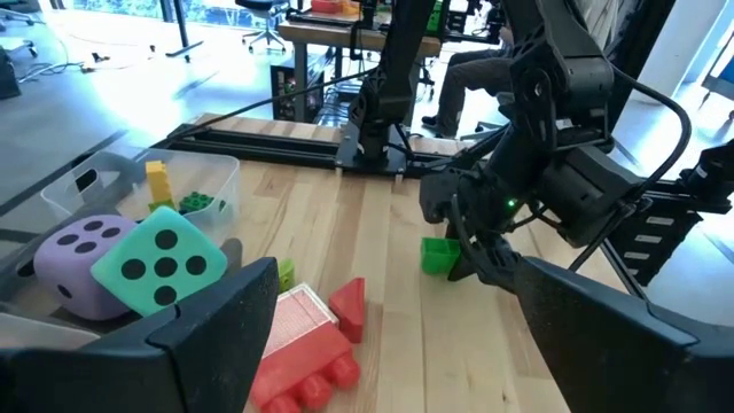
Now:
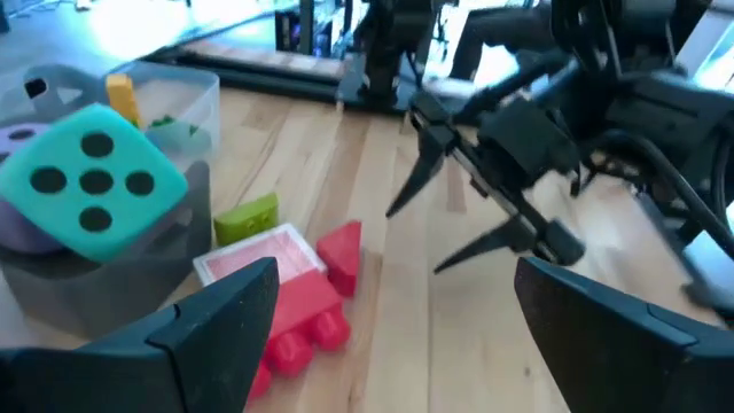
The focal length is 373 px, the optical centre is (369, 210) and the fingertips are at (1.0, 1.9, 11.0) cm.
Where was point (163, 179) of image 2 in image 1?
[212, 260]
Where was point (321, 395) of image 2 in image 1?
out of view
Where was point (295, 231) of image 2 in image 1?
[310, 289]
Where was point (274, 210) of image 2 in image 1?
[292, 273]
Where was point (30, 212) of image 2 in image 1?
[121, 295]
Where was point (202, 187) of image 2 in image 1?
[237, 261]
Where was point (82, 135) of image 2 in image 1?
[156, 234]
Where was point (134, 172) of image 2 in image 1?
[192, 257]
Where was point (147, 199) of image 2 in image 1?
[201, 276]
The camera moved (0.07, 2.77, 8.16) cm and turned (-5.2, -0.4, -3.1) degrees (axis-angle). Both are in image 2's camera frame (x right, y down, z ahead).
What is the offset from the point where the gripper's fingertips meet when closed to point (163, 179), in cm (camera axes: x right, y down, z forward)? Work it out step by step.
In image 1: (212, 260)
Lens distortion: small
Without the rotation = (212, 260) rotated by (5.2, 0.4, 3.1) degrees = (215, 217)
Parallax in x = 215 − 163 = 52 px
Pixels from centre = 215 − 369 = -154 px
Depth = (focal length × move right − pixels from centre × move ahead) ÷ parallax = (373 × 0.07 − (-154) × 8.16) ÷ 52 = (26.11 − (-1256.64)) ÷ 52 = 1282.75 ÷ 52 = 24.7 cm
Right of the camera = (x − centre x) × depth ÷ focal length = (163 − 369) × 24.7 ÷ 373 = -13.6 cm
Down from the camera = (y − centre y) × depth ÷ focal length = (179 − 210) × 24.7 ÷ 373 = -2.1 cm
Offset = (right, down, depth) − fingertips = (-13.6, -2.1, 24.7) − (1.0, 1.9, 11.0) = (-14.6, -4.0, 13.7) cm
Between the fingers? no
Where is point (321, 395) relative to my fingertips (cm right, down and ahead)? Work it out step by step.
In image 1: out of view, so can't triangulate
Depth by eye ≈ 25.3 cm
Right of the camera ≈ -3.3 cm
Down from the camera ≈ 12.7 cm
Offset = (right, down, depth) − fingertips = (-3.3, 12.7, 25.3) − (1.0, 1.9, 11.0) = (-4.3, 10.8, 14.3) cm
Between the fingers? no
